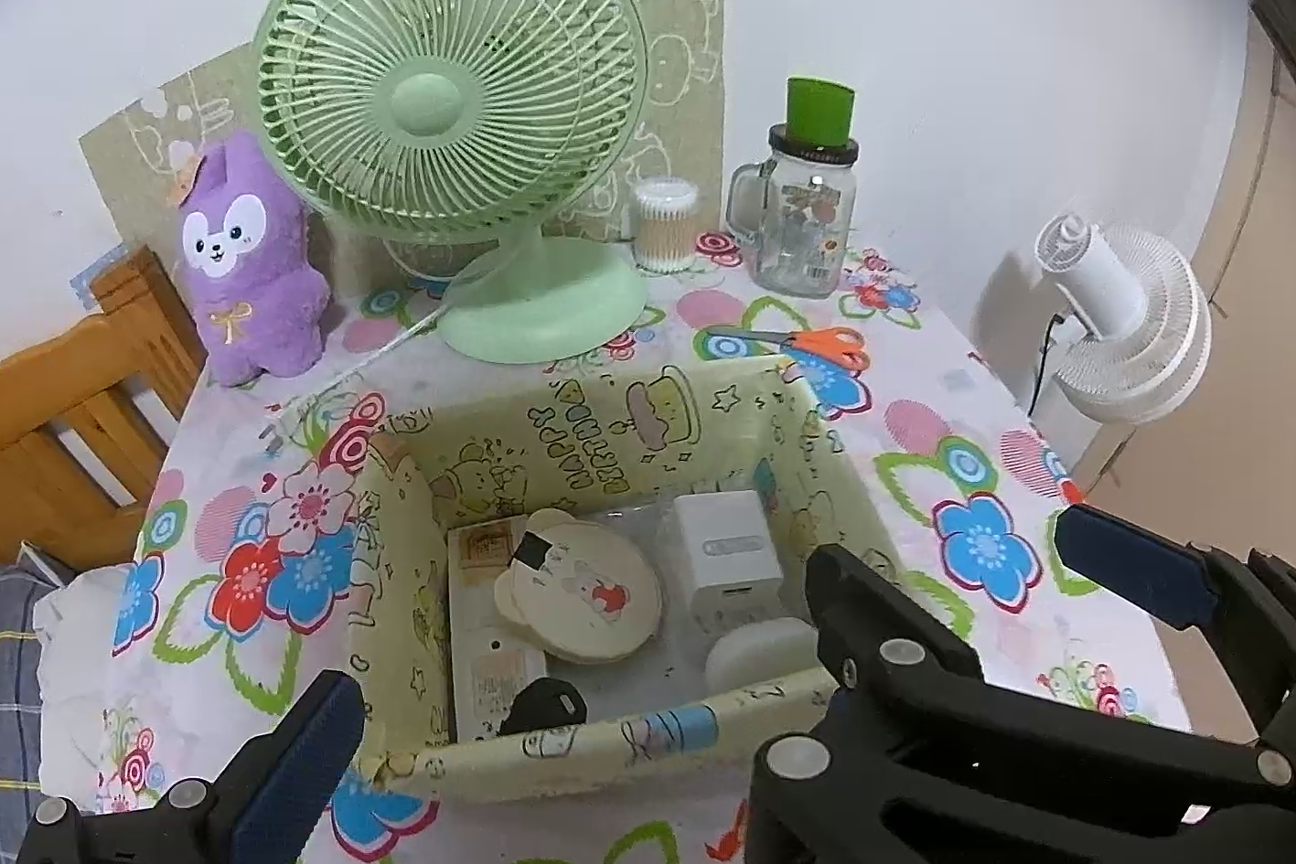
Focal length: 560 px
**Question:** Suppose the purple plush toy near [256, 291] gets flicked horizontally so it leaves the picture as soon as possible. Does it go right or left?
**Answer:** left

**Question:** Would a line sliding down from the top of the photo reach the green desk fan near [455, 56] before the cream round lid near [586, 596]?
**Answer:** yes

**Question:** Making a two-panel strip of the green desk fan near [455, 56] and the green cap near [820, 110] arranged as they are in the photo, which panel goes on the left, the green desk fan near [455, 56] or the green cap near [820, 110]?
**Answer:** the green desk fan

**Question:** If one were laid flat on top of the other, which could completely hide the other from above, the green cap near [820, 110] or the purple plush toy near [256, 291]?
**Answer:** the purple plush toy

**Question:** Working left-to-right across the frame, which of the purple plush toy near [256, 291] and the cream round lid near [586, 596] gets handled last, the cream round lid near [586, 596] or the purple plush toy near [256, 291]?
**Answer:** the cream round lid

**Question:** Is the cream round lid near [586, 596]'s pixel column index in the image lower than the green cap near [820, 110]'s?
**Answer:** yes

